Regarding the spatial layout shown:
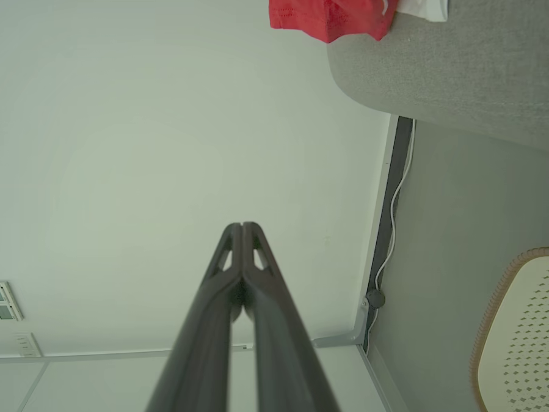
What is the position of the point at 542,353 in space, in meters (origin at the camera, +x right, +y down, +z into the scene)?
(0.385, 0.213, 0.468)

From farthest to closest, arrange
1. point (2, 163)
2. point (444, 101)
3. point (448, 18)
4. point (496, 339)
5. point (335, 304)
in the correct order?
point (335, 304) → point (2, 163) → point (496, 339) → point (444, 101) → point (448, 18)

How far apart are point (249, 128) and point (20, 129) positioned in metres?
0.55

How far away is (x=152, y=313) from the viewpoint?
37.88 inches

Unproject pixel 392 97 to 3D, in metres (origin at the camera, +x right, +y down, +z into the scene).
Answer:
(0.119, -0.110, 0.324)

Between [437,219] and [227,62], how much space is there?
1.954ft

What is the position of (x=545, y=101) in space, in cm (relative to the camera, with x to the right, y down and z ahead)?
(14.5, -5.6, 17.6)

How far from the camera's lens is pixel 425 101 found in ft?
0.90

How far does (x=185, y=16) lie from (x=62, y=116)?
362mm

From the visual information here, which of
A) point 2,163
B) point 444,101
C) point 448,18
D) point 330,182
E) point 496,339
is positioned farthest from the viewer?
point 330,182

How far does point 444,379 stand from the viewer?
0.75 metres

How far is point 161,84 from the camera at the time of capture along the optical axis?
2.210ft

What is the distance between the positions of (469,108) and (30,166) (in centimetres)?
86.5

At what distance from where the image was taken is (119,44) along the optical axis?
23.90 inches

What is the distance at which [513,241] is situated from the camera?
1.809 ft

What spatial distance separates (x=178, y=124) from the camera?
28.75 inches

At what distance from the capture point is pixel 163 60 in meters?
0.65

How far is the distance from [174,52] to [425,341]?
924 mm

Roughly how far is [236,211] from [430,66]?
0.71 meters

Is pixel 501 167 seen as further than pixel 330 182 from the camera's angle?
No

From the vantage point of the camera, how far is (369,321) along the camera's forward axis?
3.561 feet

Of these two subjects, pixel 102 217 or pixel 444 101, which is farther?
pixel 102 217

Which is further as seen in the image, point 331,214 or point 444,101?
point 331,214
